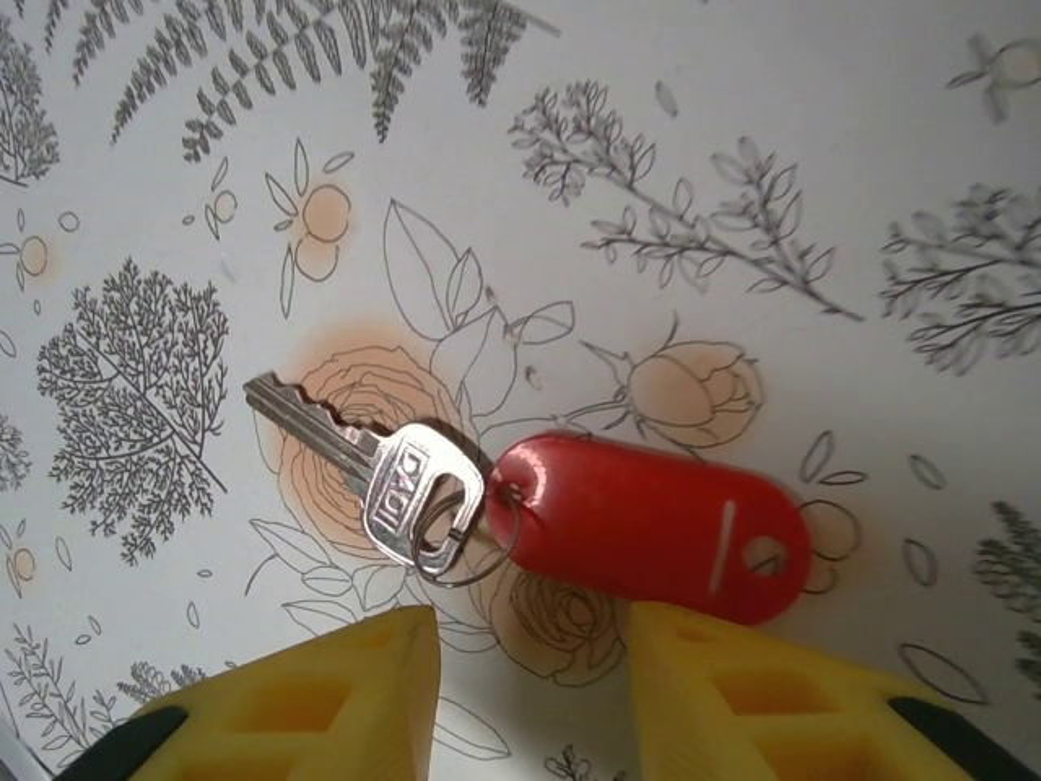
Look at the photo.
Q: Suppose a bug flipped the camera feed horizontally. Would the small silver key at pixel x=392, y=471 then show up to the right or left of the red key at pixel x=627, y=521?
A: right
Q: Viewed from the camera, which direction does the red key at pixel x=627, y=521 move if it trades places with the small silver key at pixel x=392, y=471: left or right?
A: left
